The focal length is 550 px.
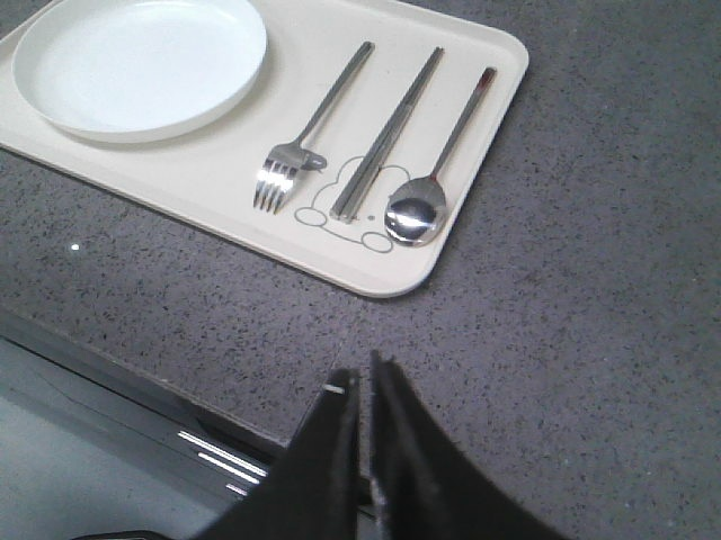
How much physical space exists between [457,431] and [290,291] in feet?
0.401

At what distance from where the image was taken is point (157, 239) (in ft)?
1.141

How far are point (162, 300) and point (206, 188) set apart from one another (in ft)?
0.282

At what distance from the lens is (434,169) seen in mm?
373

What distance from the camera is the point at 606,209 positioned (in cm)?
36.4

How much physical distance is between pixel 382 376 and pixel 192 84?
37.2cm

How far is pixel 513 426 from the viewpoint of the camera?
0.936 ft

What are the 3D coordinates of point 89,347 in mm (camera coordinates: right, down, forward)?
(-148, 50, 308)

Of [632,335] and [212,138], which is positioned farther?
[212,138]

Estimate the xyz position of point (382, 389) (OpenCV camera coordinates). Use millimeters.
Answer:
(5, 24, 101)

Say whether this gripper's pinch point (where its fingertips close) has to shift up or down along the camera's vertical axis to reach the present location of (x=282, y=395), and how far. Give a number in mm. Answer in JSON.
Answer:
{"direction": "down", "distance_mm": 41}

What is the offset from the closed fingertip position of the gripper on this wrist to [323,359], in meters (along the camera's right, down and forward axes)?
(-0.021, 0.024, 0.188)

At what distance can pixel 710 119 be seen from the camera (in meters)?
0.412

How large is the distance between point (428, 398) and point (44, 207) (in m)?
0.271

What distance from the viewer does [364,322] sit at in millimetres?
318

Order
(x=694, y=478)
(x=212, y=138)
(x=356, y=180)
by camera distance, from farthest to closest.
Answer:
(x=212, y=138) > (x=356, y=180) > (x=694, y=478)

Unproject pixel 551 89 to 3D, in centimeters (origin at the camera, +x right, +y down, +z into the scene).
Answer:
(15.0, -12.9, 43.0)

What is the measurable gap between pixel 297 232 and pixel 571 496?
0.209m

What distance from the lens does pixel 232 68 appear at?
43.3cm

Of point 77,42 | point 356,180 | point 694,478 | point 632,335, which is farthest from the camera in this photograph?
point 77,42

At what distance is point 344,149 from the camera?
39.3 cm

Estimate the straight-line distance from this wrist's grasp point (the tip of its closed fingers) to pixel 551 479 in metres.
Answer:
0.196

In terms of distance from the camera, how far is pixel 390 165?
1.257ft

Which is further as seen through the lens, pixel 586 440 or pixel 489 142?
pixel 489 142

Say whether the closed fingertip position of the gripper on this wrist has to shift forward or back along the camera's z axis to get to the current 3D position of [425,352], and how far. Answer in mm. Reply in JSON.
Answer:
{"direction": "forward", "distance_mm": 191}

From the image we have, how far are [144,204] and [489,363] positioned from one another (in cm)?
23.7
